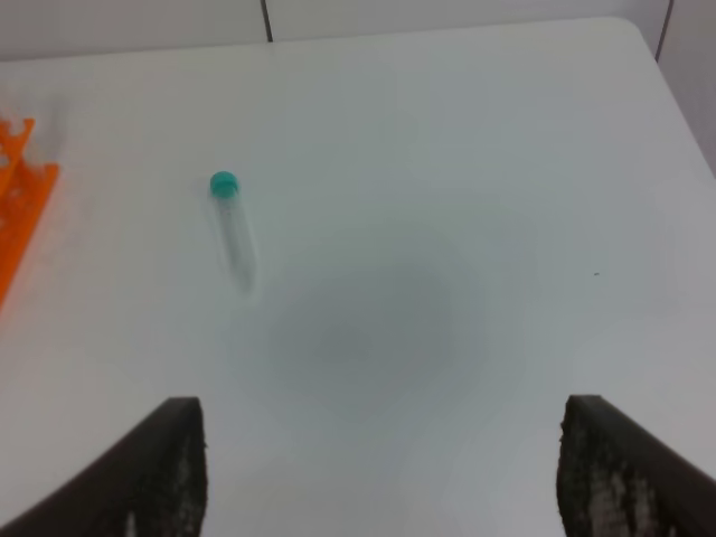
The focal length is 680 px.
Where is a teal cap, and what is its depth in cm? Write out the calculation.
Position in the image: (225, 185)
Edge pixels: (210, 185), (238, 185)
Size in pixels = 238 − 210 = 28 px
Physical size ≈ 2.2 cm
Distance from the camera = focal length × physical size ÷ size in pixels = 680 × 2.2 ÷ 28 = 53.4 cm
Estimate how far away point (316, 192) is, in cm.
54.2
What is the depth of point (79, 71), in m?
0.666
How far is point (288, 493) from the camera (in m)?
0.381
